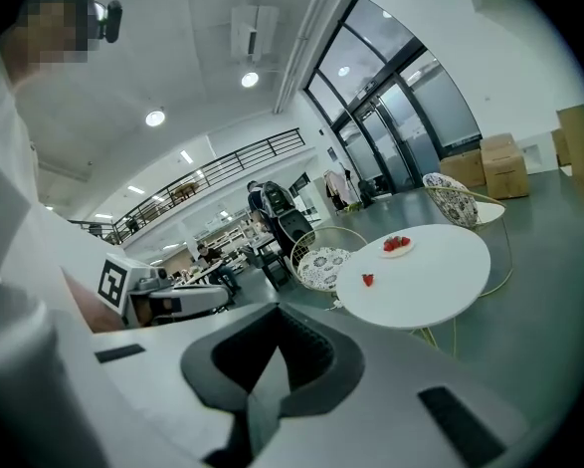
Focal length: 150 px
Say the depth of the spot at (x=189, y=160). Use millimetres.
approx. 4211 millimetres
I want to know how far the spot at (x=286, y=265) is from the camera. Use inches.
approx. 101.0 inches
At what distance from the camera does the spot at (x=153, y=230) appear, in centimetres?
approx. 378.8 centimetres
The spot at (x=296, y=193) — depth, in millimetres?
approx. 6086 millimetres
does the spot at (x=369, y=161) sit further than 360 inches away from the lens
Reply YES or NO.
NO
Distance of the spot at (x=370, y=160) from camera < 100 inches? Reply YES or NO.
NO
